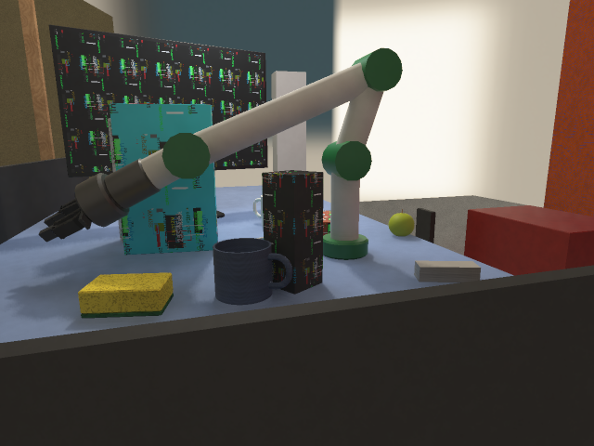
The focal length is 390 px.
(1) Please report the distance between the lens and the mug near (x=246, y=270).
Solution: 55.4 cm
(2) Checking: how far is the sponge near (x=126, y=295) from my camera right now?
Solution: 52.1 cm
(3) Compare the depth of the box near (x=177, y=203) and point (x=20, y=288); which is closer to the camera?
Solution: point (x=20, y=288)
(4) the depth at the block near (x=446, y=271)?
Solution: 64.4 cm
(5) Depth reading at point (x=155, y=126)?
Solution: 77.6 cm
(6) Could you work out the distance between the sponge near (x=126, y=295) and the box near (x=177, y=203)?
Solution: 32.5 cm
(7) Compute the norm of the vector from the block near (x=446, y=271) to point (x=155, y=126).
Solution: 61.3 cm
